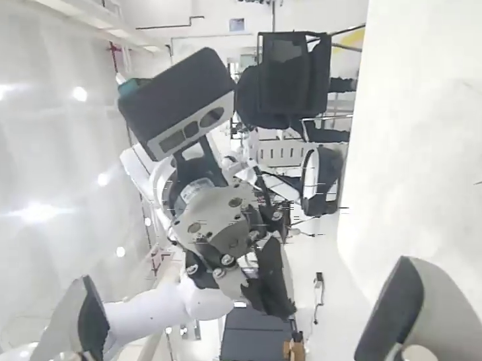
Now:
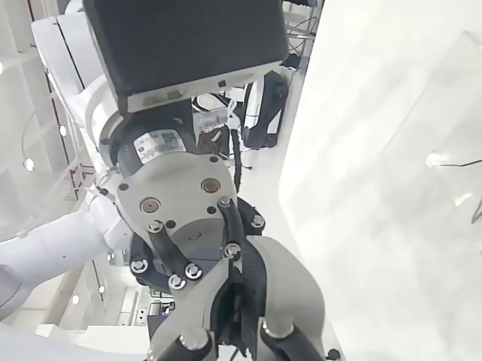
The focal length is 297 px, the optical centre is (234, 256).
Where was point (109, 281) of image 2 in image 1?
[181, 357]
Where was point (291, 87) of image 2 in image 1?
[344, 160]
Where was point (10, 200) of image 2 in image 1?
[103, 283]
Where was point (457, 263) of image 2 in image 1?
out of view
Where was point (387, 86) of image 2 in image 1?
[417, 135]
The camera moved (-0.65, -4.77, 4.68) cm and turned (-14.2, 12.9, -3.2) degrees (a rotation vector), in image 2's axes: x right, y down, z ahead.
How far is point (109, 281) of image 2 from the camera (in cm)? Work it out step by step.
Same point in image 1: (181, 357)
Lens distortion: small
Corrected for the turn = (181, 357) rotated by (14.2, -12.9, 3.2) degrees = (109, 279)
Disparity in y = 279 - 281 = -2 px, too small to triangulate
Depth ~ 635.3 cm
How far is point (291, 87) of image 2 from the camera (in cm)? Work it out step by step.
Same point in image 1: (344, 160)
Lens distortion: small
Corrected for the turn = (344, 160) rotated by (14.2, -12.9, 3.2) degrees = (288, 84)
Disparity in x = 288 - 291 = -3 px, too small to triangulate
Depth ~ 253.3 cm
